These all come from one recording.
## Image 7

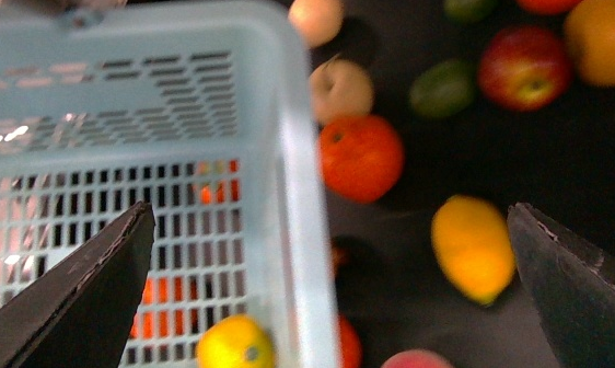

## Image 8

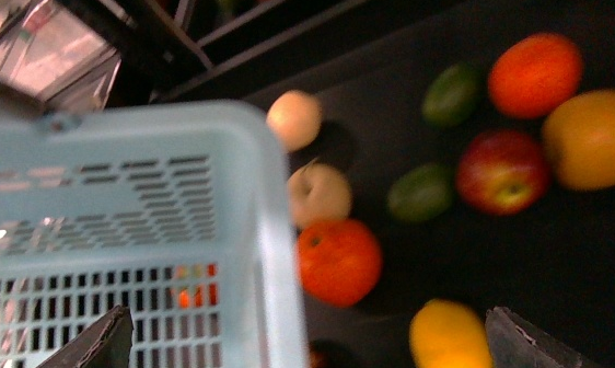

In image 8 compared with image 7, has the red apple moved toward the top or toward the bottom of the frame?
Toward the bottom.

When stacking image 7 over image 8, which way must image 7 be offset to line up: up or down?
Down.

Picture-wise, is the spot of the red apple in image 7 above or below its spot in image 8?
Above.

